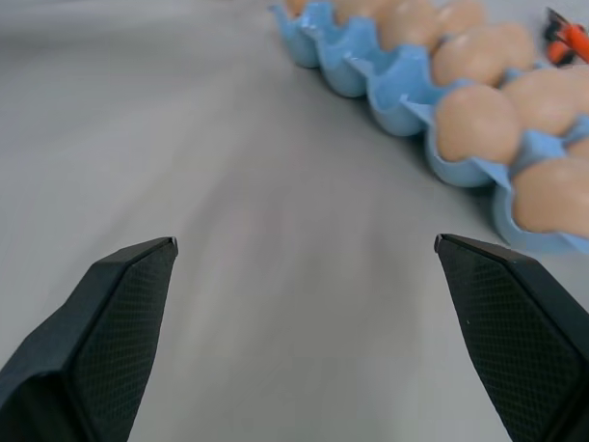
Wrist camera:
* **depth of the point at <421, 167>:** 22.1 centimeters
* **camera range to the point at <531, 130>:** 20.2 centimeters
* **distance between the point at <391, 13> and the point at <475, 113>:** 11.5 centimeters
